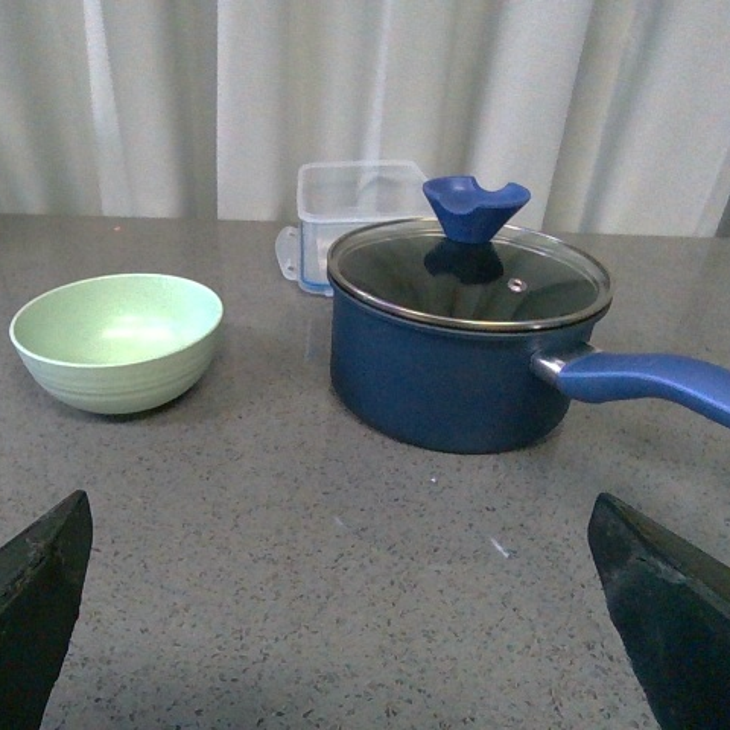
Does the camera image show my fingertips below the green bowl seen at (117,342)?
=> Yes.
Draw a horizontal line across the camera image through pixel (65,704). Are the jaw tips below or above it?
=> Above.
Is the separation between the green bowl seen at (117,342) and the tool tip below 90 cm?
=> Yes.
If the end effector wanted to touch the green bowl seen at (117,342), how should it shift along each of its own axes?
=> 12.8 cm left, 13.6 cm down and 32.2 cm forward.
